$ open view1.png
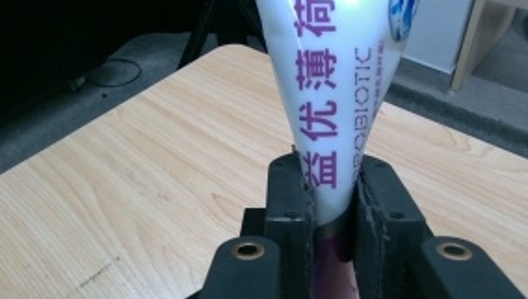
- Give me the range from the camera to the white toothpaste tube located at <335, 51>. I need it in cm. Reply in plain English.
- Seen from the camera, the white toothpaste tube located at <335, 51> lies at a depth of 7.5 cm.
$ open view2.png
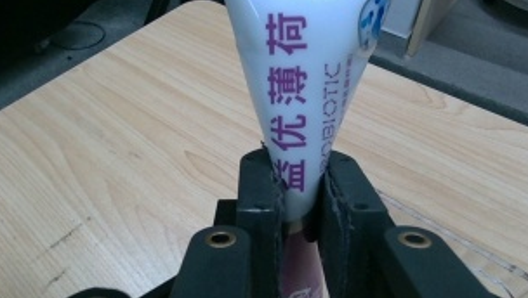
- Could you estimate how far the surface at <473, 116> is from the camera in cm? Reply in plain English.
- The distance between the lens and the surface at <473, 116> is 30.9 cm.
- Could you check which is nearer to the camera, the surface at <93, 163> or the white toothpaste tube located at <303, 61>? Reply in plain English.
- Out of the surface at <93, 163> and the white toothpaste tube located at <303, 61>, closest to the camera is the white toothpaste tube located at <303, 61>.
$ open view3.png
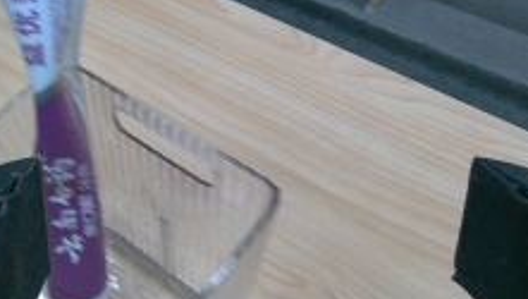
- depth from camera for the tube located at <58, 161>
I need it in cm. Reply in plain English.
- From the lens, the tube located at <58, 161> is about 18.7 cm away.
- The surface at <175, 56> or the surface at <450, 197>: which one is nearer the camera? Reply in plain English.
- In the depth comparison of the surface at <175, 56> and the surface at <450, 197>, the closer one is the surface at <450, 197>.
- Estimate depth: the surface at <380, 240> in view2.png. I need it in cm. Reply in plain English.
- The z-distance from the camera to the surface at <380, 240> in view2.png is 7.2 cm.
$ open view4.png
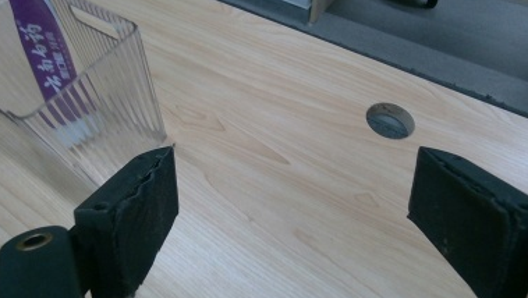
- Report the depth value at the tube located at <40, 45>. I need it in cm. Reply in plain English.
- The camera is separated from the tube located at <40, 45> by 22.1 cm.
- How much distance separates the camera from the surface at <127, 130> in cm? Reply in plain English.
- The surface at <127, 130> appears at a camera distance of 23.4 cm.
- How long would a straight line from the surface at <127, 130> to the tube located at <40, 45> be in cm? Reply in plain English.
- The distance separating the surface at <127, 130> and the tube located at <40, 45> is roughly 8.6 cm.
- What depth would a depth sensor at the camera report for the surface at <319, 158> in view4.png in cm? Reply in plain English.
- The camera is separated from the surface at <319, 158> in view4.png by 28.1 cm.
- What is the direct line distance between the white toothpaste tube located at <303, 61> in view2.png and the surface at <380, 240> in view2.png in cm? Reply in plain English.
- The white toothpaste tube located at <303, 61> in view2.png and the surface at <380, 240> in view2.png sit about 3.8 cm from each other.
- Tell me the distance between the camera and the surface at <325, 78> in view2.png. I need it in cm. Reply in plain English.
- Looking through the camera, the surface at <325, 78> in view2.png is about 7.6 cm away.
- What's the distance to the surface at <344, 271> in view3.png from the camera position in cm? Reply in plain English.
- From the look of it, the surface at <344, 271> in view3.png is 28.9 cm from the camera.
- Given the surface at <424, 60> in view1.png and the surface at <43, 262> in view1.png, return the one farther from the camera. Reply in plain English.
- When the surface at <424, 60> in view1.png and the surface at <43, 262> in view1.png are compared by camera distance, the farther is the surface at <424, 60> in view1.png.
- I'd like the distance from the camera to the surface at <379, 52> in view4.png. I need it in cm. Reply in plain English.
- The depth of the surface at <379, 52> in view4.png is 131.3 cm.
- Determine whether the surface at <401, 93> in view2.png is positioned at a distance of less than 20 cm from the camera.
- No
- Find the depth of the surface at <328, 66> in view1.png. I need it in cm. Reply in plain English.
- The surface at <328, 66> in view1.png appears at a camera distance of 7.6 cm.
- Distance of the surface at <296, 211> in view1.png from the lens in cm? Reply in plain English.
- The camera depth at the surface at <296, 211> in view1.png is 7.8 cm.
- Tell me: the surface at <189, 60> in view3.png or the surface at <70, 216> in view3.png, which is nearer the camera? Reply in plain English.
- In the comparison between the surface at <189, 60> in view3.png and the surface at <70, 216> in view3.png, the closer to the camera is the surface at <70, 216> in view3.png.
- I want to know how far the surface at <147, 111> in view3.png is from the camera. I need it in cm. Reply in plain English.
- The camera sees the surface at <147, 111> in view3.png at a depth of 19.7 cm.
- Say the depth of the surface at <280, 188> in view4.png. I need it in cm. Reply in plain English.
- From where the picture was taken, the surface at <280, 188> in view4.png is about 26.2 cm away.
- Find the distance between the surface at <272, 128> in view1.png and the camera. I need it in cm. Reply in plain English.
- From where the picture was taken, the surface at <272, 128> in view1.png is about 36.7 cm away.
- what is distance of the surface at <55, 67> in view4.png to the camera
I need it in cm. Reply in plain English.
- The surface at <55, 67> in view4.png has a depth from the camera of 23.4 cm.
